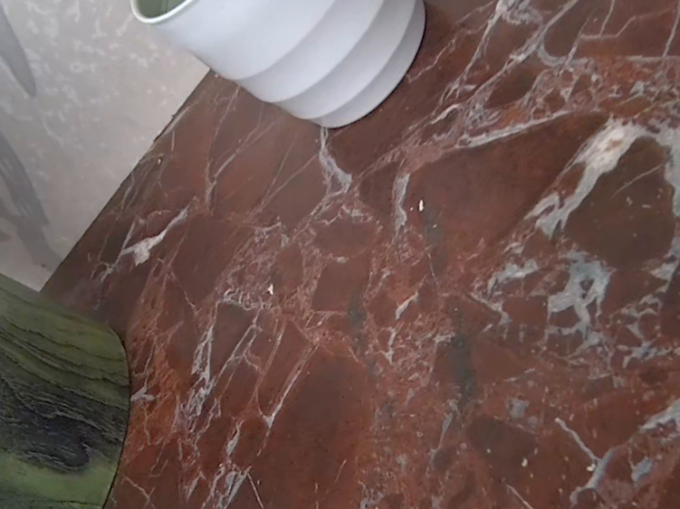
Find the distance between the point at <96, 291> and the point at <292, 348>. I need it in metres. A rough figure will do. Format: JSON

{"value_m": 0.25}

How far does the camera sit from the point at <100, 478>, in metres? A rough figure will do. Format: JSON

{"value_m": 0.37}

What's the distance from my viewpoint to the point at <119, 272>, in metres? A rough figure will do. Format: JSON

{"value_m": 0.48}

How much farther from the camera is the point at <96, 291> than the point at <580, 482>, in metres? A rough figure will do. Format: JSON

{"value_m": 0.30}

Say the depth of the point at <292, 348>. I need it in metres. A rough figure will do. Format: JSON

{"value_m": 0.32}

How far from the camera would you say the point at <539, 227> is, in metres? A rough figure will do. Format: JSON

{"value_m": 0.25}

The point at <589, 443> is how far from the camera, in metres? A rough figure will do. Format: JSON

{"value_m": 0.20}

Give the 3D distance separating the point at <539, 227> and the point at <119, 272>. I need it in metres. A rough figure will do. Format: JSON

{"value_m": 0.35}

